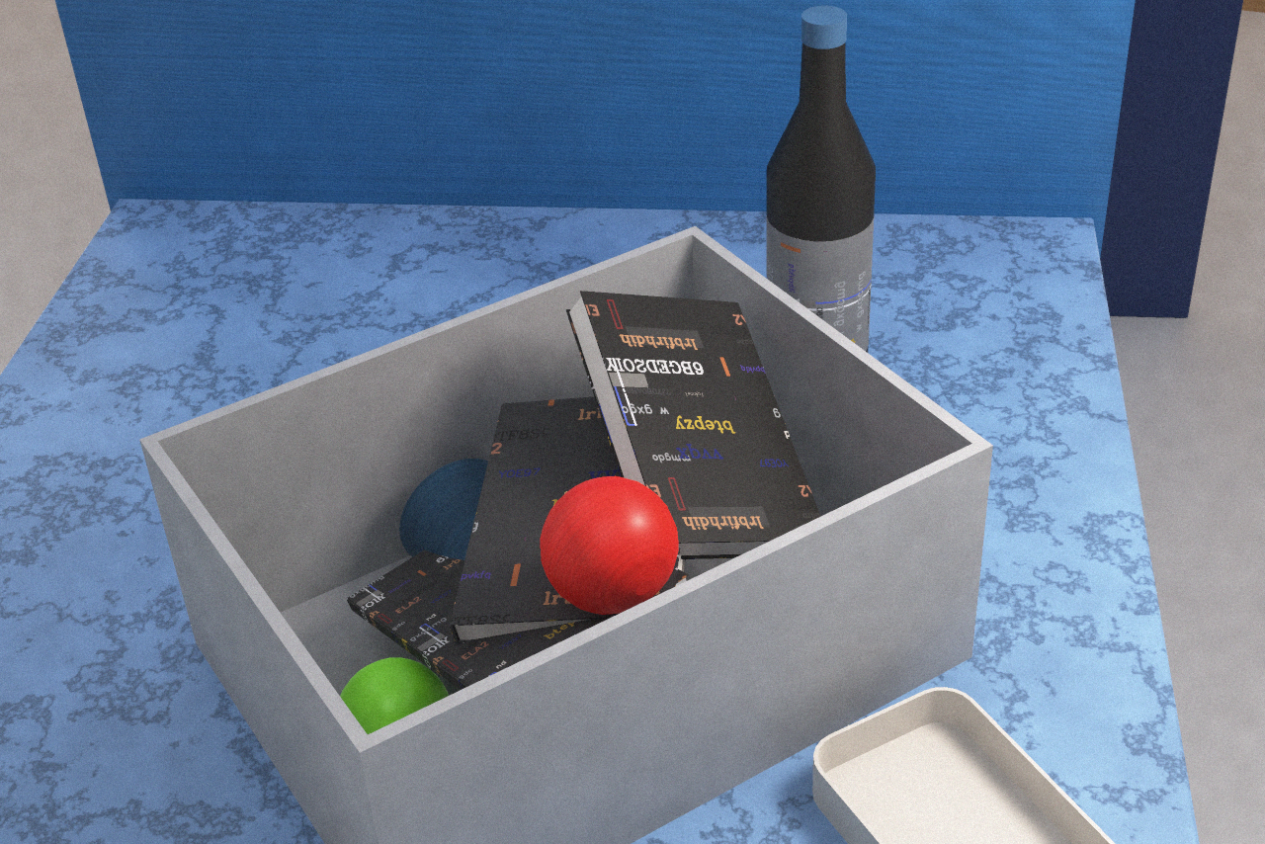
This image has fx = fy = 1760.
What's the depth of the spot at [299, 575] in this frame, in inches? Round it. Approximately 46in.
What's the distance from my viewpoint to the book at [693, 418], in inches? Round it. Approximately 42in.
Depth estimate for the bottle at [823, 190], please. I need it in inches. Round it. Approximately 47in.
I need the actual distance from the book at [693, 418] to the bottle at [823, 190], not the on-screen one. I need it in inches. Round it. Approximately 9in.
what is distance of the spot at [765, 730] to the camera
I need it in inches. Round it. Approximately 40in.
is the spot at [352, 586] more distant from the lens than the spot at [632, 599]
(yes/no) Yes.
